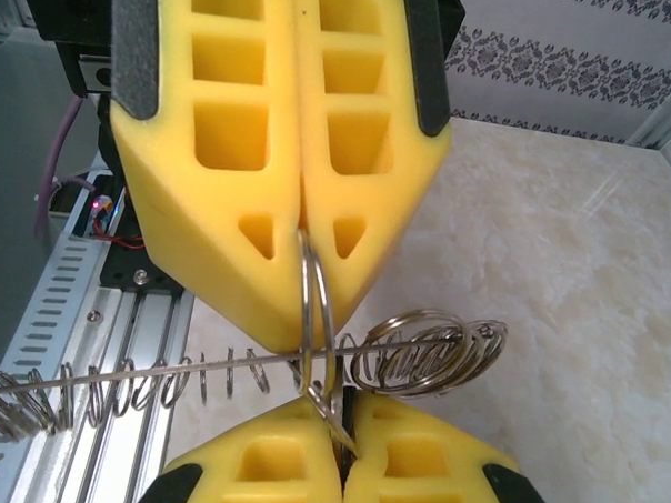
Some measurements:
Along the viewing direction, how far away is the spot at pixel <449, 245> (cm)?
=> 49.6 centimetres
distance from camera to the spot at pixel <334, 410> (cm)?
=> 7.8 centimetres
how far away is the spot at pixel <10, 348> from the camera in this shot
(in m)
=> 0.337 metres
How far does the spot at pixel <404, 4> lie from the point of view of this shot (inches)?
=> 2.9 inches
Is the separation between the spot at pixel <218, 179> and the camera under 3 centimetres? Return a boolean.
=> false
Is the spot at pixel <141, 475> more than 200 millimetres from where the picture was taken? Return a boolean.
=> true
